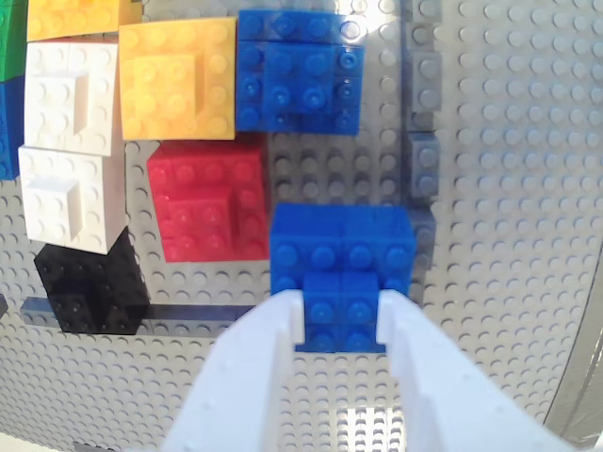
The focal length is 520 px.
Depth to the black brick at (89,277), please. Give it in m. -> Approx. 0.147 meters.
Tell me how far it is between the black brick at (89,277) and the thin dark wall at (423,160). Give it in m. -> Approx. 0.108 meters.
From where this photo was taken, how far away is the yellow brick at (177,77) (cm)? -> Approx. 11.2 centimeters.
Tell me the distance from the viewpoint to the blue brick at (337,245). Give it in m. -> Approx. 0.119 meters.
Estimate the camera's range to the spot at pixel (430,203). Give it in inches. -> Approx. 6.5 inches.
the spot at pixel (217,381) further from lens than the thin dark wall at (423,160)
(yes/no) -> No.
